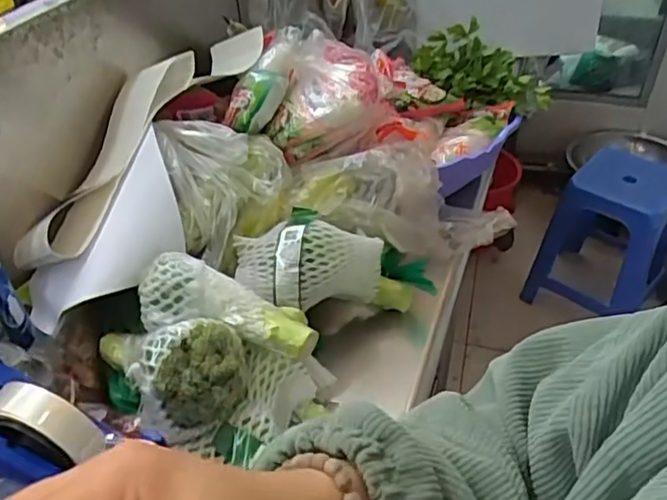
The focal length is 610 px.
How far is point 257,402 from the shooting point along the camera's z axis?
22.87 inches

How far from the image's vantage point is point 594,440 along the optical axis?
30.2cm

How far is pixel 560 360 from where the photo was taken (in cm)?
36.9

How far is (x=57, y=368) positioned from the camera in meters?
0.615

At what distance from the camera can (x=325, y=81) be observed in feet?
2.650

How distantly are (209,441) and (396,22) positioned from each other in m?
1.001

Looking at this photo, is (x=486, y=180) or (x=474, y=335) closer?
(x=486, y=180)

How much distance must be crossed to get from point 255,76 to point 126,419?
1.524 ft

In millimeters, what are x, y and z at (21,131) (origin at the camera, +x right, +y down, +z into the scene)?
(-347, -132, 671)

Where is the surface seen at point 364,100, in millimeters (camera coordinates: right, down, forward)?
(41, -197, 802)

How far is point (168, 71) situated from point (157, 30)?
0.291 meters

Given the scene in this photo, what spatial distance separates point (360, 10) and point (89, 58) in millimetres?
650

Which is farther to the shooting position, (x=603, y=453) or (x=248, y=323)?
(x=248, y=323)

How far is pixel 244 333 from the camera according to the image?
1.911ft

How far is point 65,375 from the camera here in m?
0.624

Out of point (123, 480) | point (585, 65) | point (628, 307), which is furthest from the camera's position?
point (585, 65)

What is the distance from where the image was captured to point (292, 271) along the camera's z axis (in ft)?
2.129

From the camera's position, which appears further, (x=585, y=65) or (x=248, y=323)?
(x=585, y=65)

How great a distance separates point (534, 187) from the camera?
81.97 inches

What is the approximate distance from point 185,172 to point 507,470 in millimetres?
500

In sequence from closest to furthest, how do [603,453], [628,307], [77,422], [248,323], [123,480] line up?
[123,480], [603,453], [77,422], [248,323], [628,307]

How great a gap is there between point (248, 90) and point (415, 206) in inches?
10.86

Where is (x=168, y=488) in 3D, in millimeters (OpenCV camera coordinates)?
(-56, 81, 206)
